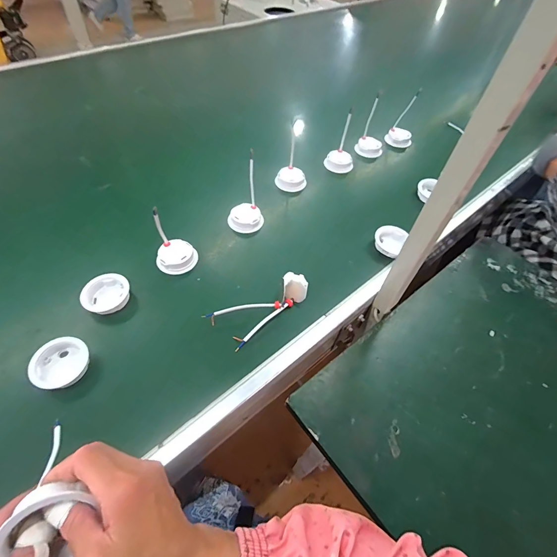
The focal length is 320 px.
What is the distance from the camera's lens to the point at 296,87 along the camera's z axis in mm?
1916

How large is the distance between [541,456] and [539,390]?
9.7 cm

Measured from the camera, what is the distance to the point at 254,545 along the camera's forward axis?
269mm

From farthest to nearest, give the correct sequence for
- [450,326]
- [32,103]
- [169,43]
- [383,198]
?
[169,43] > [32,103] > [383,198] > [450,326]

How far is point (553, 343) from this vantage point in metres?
0.55

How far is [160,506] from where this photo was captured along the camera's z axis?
0.24 meters

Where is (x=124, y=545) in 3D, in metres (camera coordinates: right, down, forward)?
(-0.108, 0.187, 0.223)

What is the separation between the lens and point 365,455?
43.1 cm

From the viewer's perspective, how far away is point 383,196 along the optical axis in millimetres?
775

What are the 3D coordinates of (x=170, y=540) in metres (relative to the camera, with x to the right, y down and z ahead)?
(-0.080, 0.194, 0.236)

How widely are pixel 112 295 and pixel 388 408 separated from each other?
475mm

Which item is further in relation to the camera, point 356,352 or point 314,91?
point 314,91

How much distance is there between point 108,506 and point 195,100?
1.88 metres

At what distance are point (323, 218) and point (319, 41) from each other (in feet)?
5.16

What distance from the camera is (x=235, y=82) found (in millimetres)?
1761

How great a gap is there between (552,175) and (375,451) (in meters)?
0.62

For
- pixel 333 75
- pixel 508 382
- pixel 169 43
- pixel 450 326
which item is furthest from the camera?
pixel 333 75

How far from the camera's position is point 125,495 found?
0.762 ft

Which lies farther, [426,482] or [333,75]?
[333,75]

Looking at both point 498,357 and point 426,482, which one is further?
point 498,357

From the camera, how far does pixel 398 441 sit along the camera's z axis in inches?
17.37

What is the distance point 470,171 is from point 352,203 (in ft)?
1.35

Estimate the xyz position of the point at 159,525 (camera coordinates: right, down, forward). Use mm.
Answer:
(-88, 183, 236)
